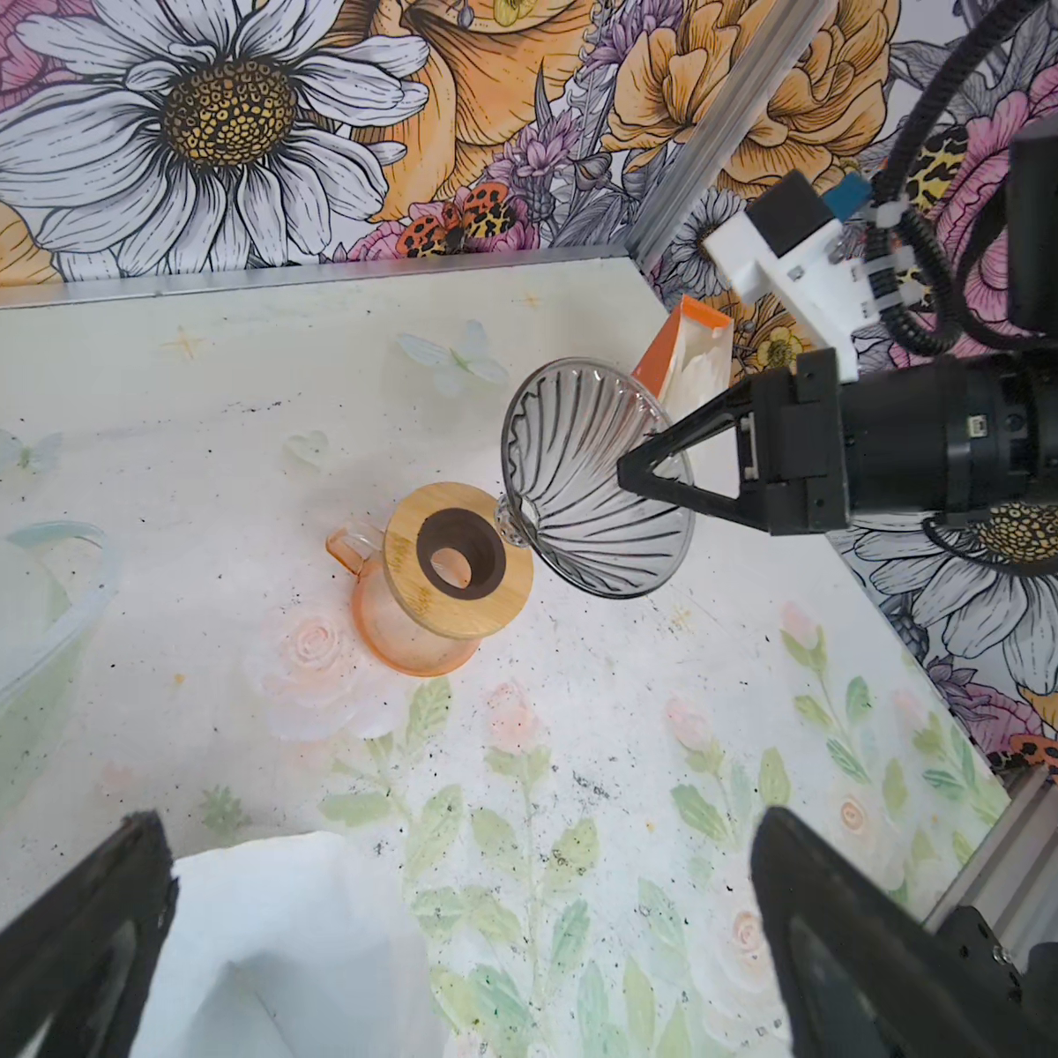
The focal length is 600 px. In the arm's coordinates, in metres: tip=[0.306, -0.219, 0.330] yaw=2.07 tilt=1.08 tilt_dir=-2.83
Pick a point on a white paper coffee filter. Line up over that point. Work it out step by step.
White paper coffee filter: pixel (281, 944)
Going straight down, the gripper lands at: (329, 894)
Offset right in the picture ≈ -0.010 m
Offset up in the picture ≈ -0.014 m
Picture right, in the arm's axes = (cos(yaw), sin(yaw)) = (cos(2.07), sin(2.07)) = (-0.479, 0.878)
Picture up, in the arm's axes = (-sin(yaw), cos(yaw)) = (-0.878, -0.479)
Move = offset right · picture right + offset up · picture up = -0.010 · (-0.479, 0.878) + (-0.014) · (-0.878, -0.479) = (0.017, -0.002) m
Goal = tip + move = (0.306, -0.219) + (0.017, -0.002) = (0.323, -0.221) m
Distance to move = √(0.017² + (-0.002)²) = 0.017 m
Already lined up (within 0.02 m)? 0.017 < 0.02, so yes
